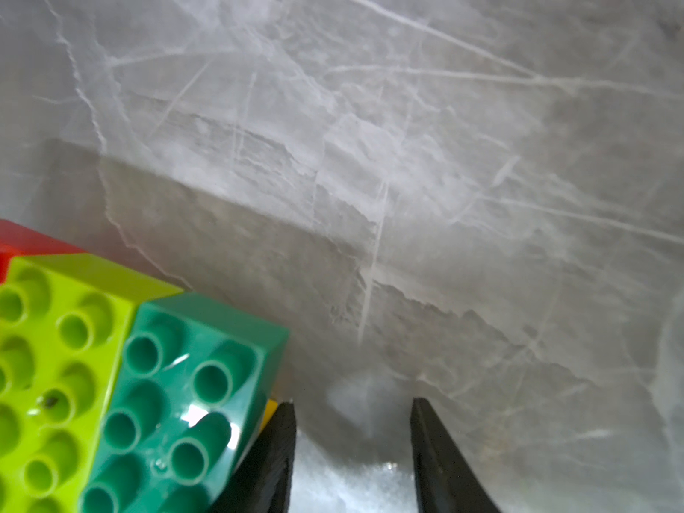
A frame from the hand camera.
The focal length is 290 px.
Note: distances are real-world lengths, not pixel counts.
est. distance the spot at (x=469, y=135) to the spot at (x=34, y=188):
0.157 m
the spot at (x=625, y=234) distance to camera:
0.090 m
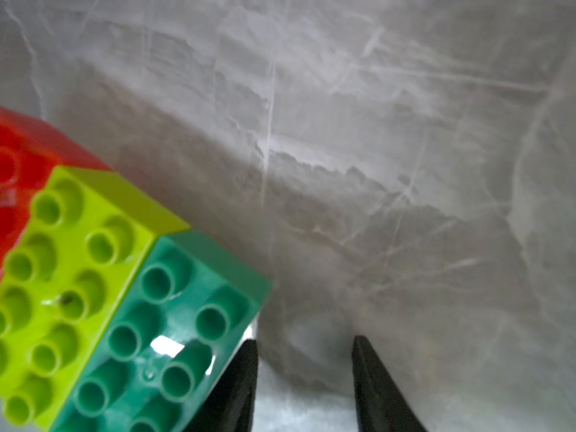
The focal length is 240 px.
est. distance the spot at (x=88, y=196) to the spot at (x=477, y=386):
0.146 m
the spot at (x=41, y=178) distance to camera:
0.068 m
